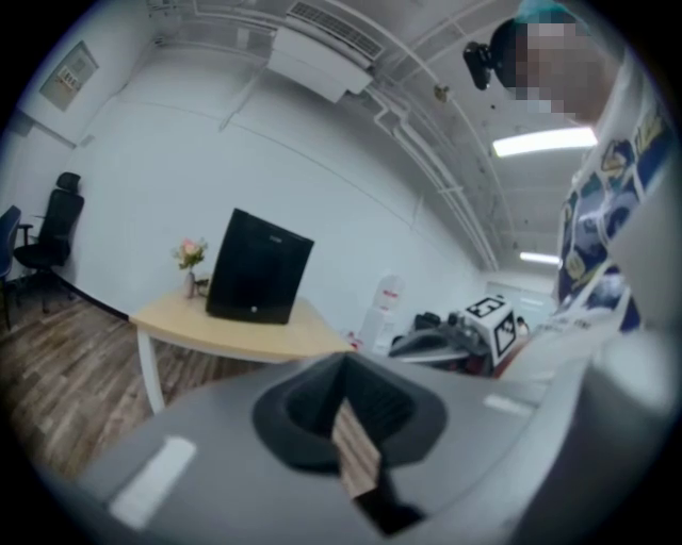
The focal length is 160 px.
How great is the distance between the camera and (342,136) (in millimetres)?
1553

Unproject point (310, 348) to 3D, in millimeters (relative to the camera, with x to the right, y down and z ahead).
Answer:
(-147, 355, 696)

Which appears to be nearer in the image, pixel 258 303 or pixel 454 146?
pixel 258 303

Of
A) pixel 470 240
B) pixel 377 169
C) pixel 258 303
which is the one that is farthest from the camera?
pixel 470 240

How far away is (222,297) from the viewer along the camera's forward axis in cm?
59.6

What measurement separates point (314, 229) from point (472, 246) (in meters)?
4.035

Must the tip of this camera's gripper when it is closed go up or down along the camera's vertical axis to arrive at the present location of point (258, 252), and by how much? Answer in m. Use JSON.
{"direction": "up", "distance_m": 0.139}

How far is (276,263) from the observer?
0.719 meters

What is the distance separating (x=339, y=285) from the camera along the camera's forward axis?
179.4 cm

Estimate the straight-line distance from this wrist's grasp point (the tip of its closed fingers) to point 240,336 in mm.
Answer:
649

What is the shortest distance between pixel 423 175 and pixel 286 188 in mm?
2207

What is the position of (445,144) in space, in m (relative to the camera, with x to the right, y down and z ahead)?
(1.541, -1.911, 1.768)

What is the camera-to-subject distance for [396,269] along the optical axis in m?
2.184

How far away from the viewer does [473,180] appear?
2207mm

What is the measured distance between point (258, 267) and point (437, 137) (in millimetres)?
2797

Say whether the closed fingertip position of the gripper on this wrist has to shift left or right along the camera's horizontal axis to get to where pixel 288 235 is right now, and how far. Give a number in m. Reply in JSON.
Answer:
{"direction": "left", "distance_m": 0.262}

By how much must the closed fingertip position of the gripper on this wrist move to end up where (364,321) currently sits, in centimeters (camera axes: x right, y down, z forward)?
(28.4, 59.2, 190.2)

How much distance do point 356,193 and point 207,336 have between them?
72.18 inches

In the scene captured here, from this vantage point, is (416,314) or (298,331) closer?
(298,331)

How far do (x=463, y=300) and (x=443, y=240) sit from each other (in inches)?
76.36

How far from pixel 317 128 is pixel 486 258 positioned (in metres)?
4.325

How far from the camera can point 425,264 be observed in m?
2.494

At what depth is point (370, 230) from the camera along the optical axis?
1.886 metres

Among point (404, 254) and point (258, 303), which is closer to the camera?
point (258, 303)

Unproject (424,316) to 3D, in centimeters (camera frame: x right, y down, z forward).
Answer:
(139.8, 75.9, 251.0)

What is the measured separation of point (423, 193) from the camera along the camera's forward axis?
2.281 metres

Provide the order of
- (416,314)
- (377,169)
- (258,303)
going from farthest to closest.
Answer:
(416,314) > (377,169) > (258,303)
